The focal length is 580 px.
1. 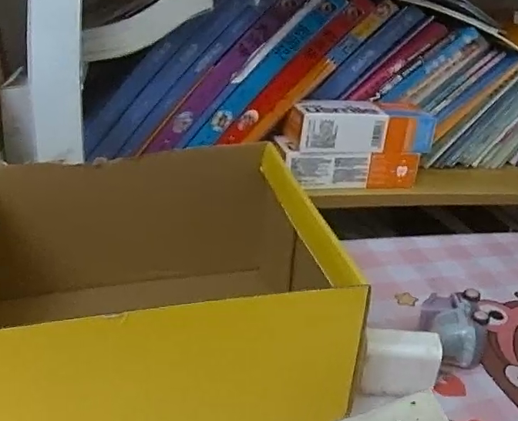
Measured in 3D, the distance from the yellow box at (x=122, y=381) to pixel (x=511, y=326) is 340 mm.
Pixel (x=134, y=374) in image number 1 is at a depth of 266 mm.
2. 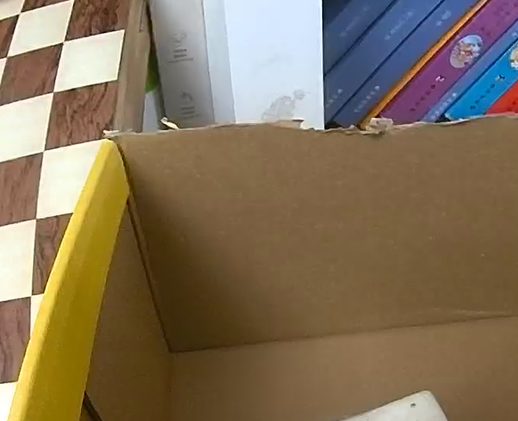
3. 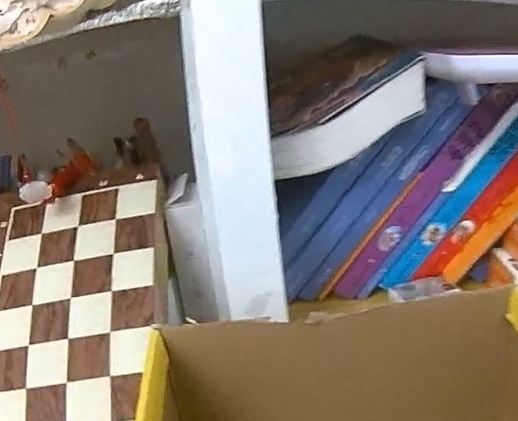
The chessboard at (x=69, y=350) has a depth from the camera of 363 mm.
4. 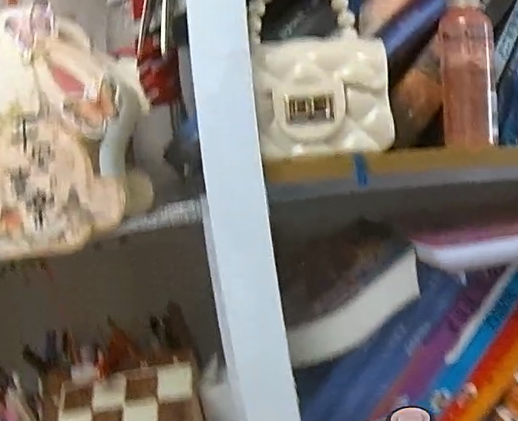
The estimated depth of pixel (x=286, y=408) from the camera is 408 mm.
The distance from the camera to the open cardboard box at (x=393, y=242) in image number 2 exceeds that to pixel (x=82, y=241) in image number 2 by 74 mm.
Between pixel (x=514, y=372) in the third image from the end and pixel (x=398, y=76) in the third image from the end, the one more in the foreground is pixel (x=514, y=372) in the third image from the end.
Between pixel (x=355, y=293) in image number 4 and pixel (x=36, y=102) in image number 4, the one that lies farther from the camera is pixel (x=355, y=293) in image number 4.
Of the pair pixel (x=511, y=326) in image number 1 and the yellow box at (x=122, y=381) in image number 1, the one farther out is pixel (x=511, y=326) in image number 1.
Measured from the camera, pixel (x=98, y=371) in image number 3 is 350 mm away.
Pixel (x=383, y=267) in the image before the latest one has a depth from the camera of 487 mm.
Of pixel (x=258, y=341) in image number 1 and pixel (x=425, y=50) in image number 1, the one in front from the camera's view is pixel (x=258, y=341) in image number 1.
